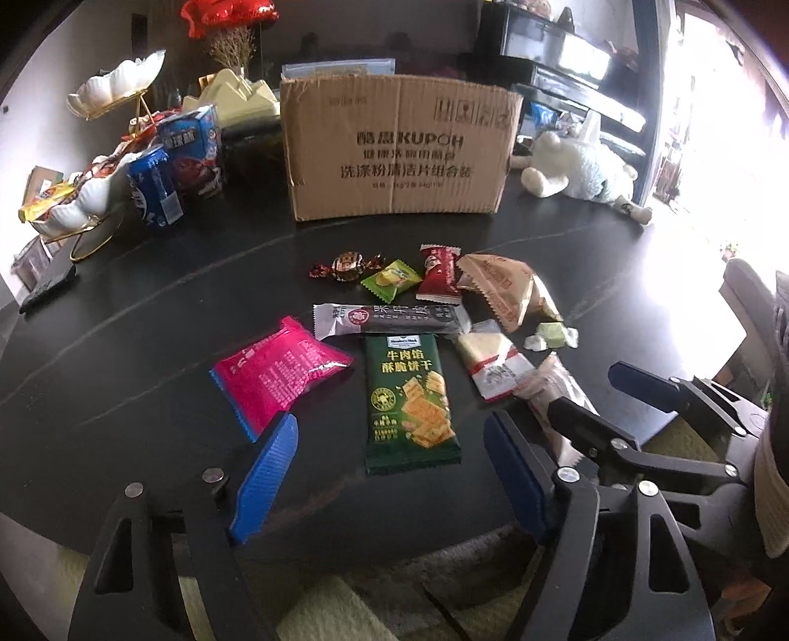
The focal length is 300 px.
Seen from the camera, does reaching the pink packet at pixel x=261, y=381 from its left put the hand between the green cracker packet at pixel x=412, y=435 and the pink packet at pixel x=261, y=381? Answer in JSON.
=> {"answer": "no"}
Suppose the frame gets spun around a half turn. Would the pink packet at pixel x=261, y=381 then be to the left or right of the green cracker packet at pixel x=412, y=435? Answer in JSON.
=> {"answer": "right"}
